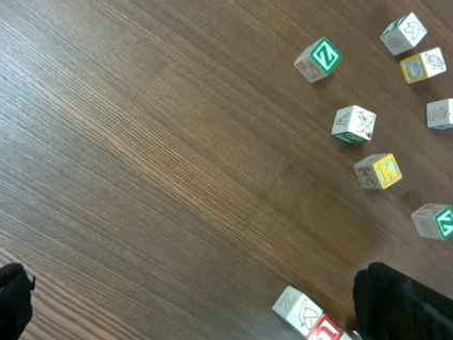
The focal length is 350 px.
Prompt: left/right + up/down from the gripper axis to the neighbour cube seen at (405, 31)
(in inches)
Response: right 9.3 in, then up 1.3 in

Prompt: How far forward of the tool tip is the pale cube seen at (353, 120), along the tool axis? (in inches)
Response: 10.6 in

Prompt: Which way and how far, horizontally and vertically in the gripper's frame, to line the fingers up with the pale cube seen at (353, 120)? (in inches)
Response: right 6.4 in, then down 1.9 in

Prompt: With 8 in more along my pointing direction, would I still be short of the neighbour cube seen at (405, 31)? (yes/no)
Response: yes

